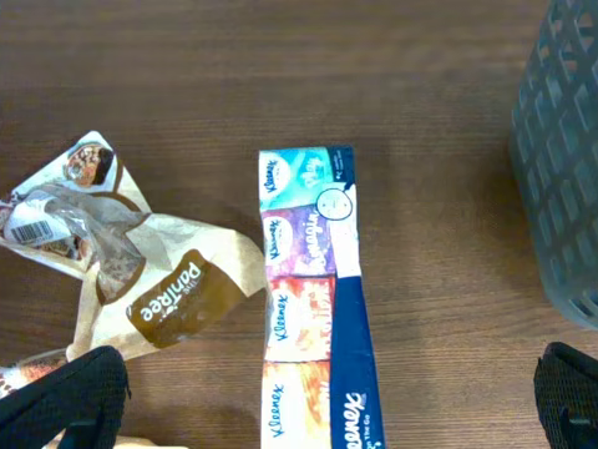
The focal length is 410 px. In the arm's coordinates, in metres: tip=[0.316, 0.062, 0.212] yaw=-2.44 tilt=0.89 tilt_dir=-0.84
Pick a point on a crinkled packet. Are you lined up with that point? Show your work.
Crinkled packet: pixel (170, 268)
Spot straight below the gripper: (347, 394)
Offset right in the picture ≈ -0.129 m
Offset up in the picture ≈ 0.083 m
Picture right, in the arm's axes = (cos(yaw), sin(yaw)) = (cos(-2.44), sin(-2.44)) = (-0.764, -0.645)
Picture up, in the arm's axes = (-sin(yaw), cos(yaw)) = (0.645, -0.764)
Move = offset right × picture right + offset up × picture up = -0.129 × (-0.764, -0.645) + 0.083 × (0.645, -0.764) = (0.152, 0.020) m
Target = tip + move = (0.316, 0.062) + (0.152, 0.020) = (0.468, 0.082) m
Distance to move = √(0.152² + 0.020²) = 0.153 m
Lined up (within 0.02 m)? 0.153 ≥ 0.02, so no
